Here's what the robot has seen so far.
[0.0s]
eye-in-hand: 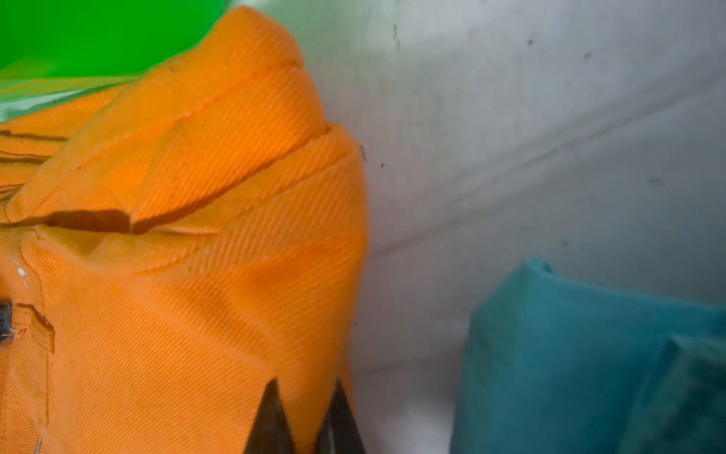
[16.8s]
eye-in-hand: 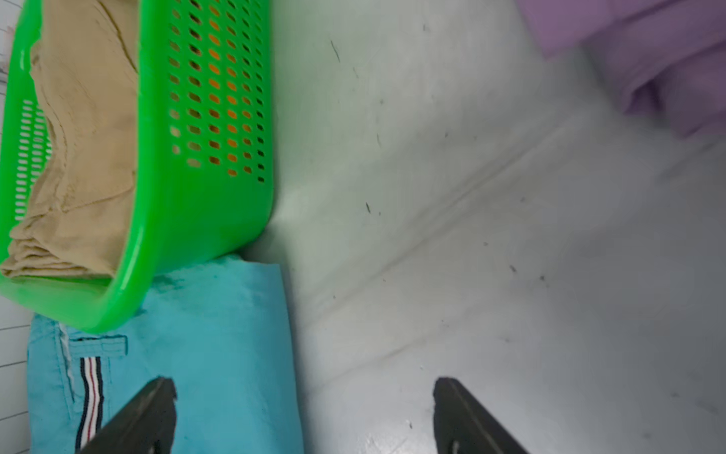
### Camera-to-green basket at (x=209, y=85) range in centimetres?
~14.9 cm

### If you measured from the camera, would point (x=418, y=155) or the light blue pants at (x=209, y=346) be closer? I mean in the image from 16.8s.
point (x=418, y=155)

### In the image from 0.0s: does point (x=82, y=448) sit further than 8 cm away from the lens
yes

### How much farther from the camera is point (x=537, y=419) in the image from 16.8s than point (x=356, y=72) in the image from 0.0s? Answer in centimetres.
3.6 cm

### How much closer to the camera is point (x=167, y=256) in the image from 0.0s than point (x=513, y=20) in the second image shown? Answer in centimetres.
3.8 cm

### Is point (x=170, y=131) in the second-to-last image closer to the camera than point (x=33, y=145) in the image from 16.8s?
yes

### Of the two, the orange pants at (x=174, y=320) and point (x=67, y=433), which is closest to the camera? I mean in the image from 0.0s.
the orange pants at (x=174, y=320)

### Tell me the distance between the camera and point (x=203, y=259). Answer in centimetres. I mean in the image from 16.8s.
~17.7 cm

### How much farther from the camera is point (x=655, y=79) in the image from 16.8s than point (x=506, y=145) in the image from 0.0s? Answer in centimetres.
2.3 cm

